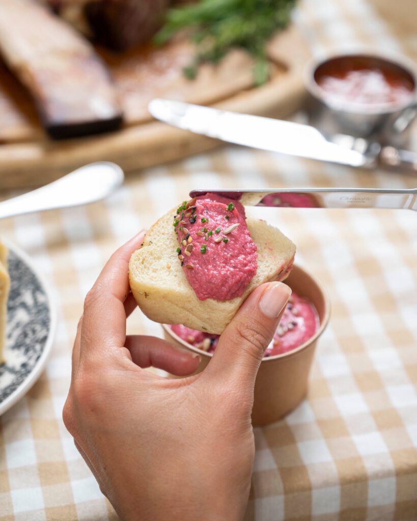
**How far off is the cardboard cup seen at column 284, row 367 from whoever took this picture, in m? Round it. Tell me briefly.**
Its depth is about 0.45 metres.

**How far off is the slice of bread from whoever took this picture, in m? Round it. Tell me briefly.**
Its depth is about 0.41 metres.

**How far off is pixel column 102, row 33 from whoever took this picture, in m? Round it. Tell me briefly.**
Its depth is about 0.75 metres.

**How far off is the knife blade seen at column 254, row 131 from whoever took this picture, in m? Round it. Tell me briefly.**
Its depth is about 0.58 metres.

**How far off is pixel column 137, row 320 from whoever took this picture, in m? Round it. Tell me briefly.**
Its depth is about 0.54 metres.

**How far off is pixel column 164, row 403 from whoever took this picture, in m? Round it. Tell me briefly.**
Its depth is about 0.39 metres.

